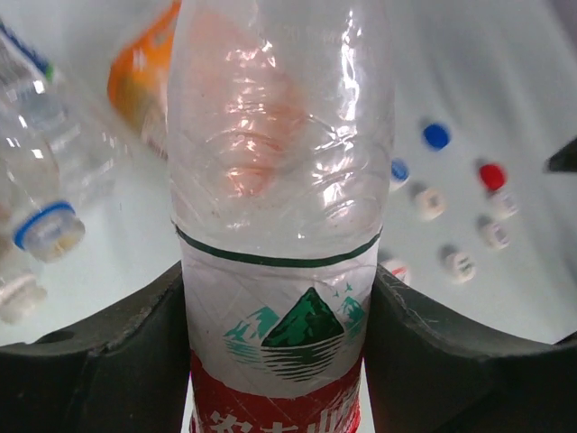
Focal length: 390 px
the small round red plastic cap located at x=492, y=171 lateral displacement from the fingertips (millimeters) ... right by 251
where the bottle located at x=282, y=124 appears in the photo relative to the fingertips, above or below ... above
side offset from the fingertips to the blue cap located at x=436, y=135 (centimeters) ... right by 17
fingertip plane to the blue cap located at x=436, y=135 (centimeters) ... 27
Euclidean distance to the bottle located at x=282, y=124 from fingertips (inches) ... 3
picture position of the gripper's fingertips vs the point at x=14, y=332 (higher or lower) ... higher
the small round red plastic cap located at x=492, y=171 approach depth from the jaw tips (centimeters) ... 25
